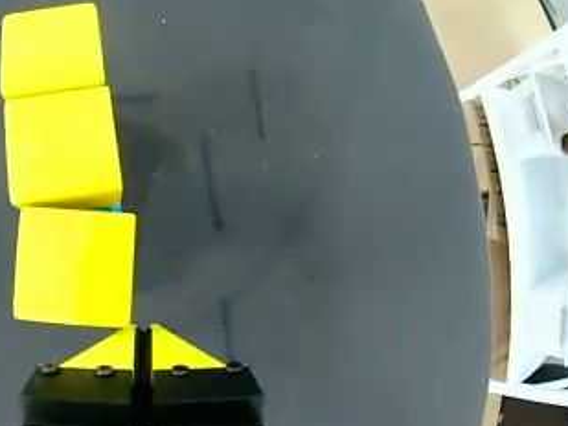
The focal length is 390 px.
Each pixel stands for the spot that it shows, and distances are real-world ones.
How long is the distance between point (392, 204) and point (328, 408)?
12.3 cm

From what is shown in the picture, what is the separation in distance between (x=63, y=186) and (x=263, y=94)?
144 mm

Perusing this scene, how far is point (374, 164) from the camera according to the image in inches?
9.14

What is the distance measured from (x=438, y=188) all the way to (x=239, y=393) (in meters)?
0.216

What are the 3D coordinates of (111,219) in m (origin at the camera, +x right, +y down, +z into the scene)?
(-0.043, 0.002, 0.091)

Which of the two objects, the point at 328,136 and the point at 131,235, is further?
the point at 328,136

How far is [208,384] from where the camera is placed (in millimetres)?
79

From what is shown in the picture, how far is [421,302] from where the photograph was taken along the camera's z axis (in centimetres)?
23.4

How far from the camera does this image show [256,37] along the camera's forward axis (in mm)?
215

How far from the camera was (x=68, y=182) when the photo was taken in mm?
86

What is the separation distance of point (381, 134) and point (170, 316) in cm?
16.4

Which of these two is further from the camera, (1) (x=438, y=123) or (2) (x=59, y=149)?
(1) (x=438, y=123)

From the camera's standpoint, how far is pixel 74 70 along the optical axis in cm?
9.0

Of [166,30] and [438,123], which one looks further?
[438,123]

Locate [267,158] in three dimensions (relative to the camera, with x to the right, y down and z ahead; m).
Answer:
(-0.008, -0.028, 0.204)

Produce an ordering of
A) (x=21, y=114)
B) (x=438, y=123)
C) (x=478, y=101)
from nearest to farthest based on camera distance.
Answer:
(x=21, y=114), (x=438, y=123), (x=478, y=101)

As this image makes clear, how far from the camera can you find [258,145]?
0.667 feet

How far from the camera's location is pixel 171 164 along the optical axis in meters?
0.184

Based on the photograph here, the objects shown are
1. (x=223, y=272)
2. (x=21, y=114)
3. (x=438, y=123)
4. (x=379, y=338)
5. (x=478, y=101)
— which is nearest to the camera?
(x=21, y=114)

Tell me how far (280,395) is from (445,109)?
222 millimetres

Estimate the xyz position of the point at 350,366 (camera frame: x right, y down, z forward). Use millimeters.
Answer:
(42, 86, 209)

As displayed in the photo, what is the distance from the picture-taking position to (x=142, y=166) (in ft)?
0.583

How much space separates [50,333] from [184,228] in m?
0.082
